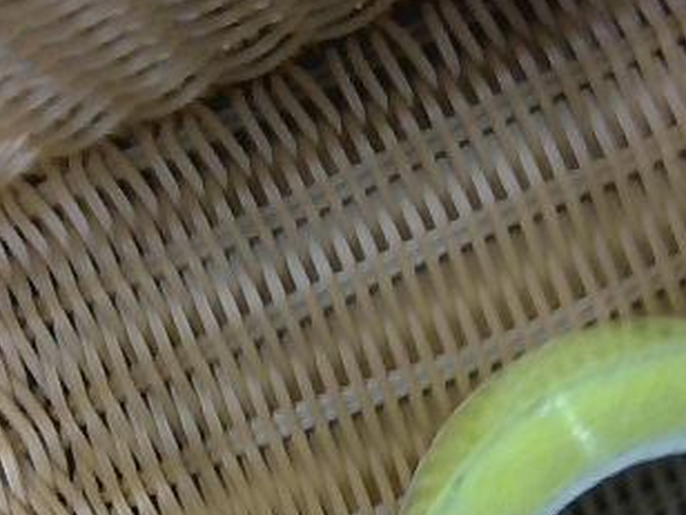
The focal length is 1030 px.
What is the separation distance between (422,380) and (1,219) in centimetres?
11.1

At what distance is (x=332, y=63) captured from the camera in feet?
0.82

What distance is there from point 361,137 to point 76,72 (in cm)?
6.7

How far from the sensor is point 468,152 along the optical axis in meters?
0.25

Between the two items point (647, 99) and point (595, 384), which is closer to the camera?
point (595, 384)

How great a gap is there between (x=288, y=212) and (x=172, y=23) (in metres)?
0.05

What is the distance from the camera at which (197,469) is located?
25.4 centimetres

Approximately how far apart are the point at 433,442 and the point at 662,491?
0.192 feet

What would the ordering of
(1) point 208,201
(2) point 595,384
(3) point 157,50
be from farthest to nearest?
(1) point 208,201
(3) point 157,50
(2) point 595,384

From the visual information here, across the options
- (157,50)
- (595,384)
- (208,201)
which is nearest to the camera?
(595,384)

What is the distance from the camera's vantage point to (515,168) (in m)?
0.25

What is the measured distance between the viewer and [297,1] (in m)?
0.23

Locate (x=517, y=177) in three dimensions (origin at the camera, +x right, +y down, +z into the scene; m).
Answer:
(0.042, -0.019, 0.247)

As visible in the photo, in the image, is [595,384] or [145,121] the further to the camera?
[145,121]

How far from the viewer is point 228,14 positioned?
231 mm

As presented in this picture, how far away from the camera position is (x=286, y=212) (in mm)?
251

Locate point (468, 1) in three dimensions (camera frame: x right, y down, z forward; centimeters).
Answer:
(3.0, -6.0, 24.8)

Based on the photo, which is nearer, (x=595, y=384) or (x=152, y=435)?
(x=595, y=384)

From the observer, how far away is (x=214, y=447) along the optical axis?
253 mm

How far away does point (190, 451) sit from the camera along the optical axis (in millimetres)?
254

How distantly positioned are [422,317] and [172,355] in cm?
6.2

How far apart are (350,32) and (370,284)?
6.0 centimetres

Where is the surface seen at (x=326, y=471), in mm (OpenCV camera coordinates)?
(-4, 53, 252)
